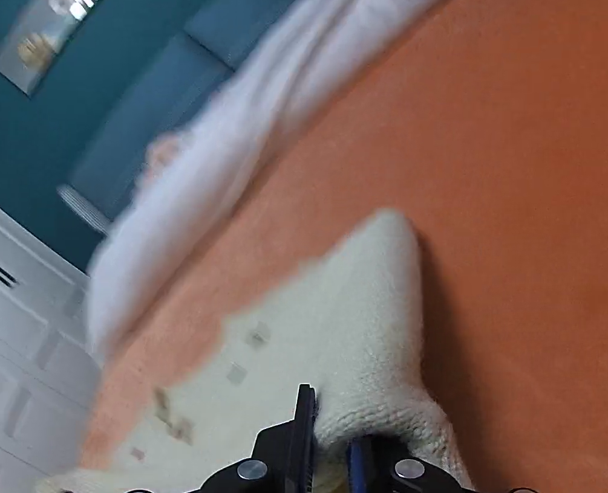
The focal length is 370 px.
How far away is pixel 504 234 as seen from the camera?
0.181m

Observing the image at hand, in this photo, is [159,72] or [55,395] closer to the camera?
[55,395]

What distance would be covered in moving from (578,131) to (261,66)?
85.4 cm

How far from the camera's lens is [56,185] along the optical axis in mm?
1672

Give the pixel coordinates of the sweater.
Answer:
[376,334]

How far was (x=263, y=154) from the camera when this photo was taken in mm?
828

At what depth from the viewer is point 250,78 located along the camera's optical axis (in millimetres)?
893

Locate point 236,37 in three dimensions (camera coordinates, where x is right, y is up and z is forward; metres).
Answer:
(-0.304, 0.931, 1.463)

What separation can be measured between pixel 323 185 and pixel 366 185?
0.332 feet

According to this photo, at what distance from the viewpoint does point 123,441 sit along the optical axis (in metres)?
0.436

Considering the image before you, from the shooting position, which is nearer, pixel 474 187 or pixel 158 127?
pixel 474 187

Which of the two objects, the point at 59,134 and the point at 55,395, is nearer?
the point at 55,395

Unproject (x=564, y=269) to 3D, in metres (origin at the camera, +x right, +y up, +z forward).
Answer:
(0.114, -0.006, 0.138)

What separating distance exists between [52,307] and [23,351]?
0.354 m

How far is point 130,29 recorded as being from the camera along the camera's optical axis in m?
1.441

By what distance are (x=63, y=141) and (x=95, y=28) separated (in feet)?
1.944

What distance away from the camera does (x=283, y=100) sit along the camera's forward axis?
82.0 cm

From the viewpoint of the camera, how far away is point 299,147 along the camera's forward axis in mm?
718

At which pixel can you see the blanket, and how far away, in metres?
(600, 237), 0.131 metres
